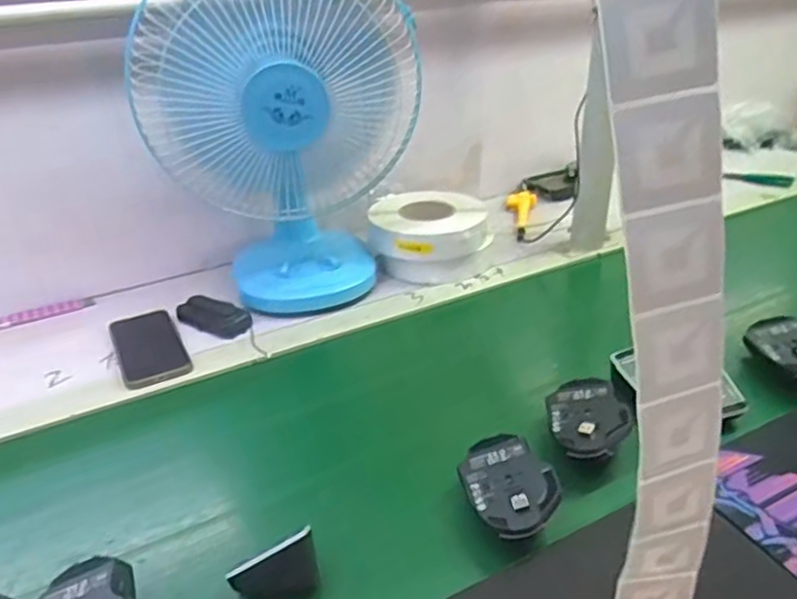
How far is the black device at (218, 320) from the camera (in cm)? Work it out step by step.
Edge pixels: (179, 305), (249, 328)
Actual span across the line of sight: about 9.7 cm
Span in pixels = sqrt((249 - 179)^2 + (328 - 305)^2) = 74 px
Focal length: about 660 px
Distance from the camera = focal length * actual span / span in pixels = 660 * 9.7 / 74 = 86.5 cm
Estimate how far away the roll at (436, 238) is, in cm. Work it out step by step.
Edge pixels: (368, 237), (492, 237)
Actual span across the line of sight: about 18.3 cm
Span in pixels = 492 - 368 = 124 px
Distance from the camera = focal length * actual span / span in pixels = 660 * 18.3 / 124 = 97.4 cm
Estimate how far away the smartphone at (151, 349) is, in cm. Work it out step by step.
Edge pixels: (140, 314), (160, 382)
Actual span across the line of sight: about 8.6 cm
Span in pixels = sqrt((160 - 140)^2 + (382 - 314)^2) = 71 px
Distance from the camera = focal length * actual span / span in pixels = 660 * 8.6 / 71 = 79.9 cm
